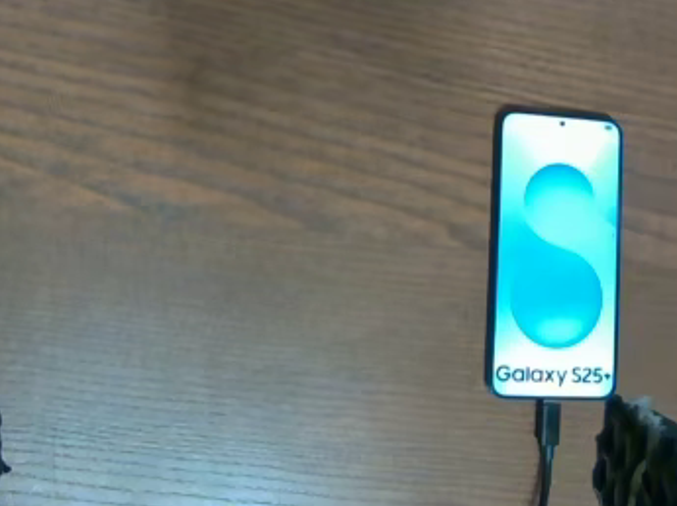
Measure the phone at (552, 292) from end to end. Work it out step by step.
True size ≈ 15.7 cm
Edge pixels: (550, 396), (557, 112)
Apparent size = √((557 − 550)² + (396 − 112)²) = 284 px
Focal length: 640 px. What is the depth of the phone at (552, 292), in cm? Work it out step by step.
Depth = focal length × true size / apparent size = 640 × 15.7 / 284 = 35.4 cm
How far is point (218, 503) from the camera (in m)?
0.32
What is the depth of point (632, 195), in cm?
37.1
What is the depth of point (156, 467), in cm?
31.5
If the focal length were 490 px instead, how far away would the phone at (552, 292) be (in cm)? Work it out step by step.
Depth = focal length × true size / apparent size = 490 × 15.7 / 284 = 27.1 cm
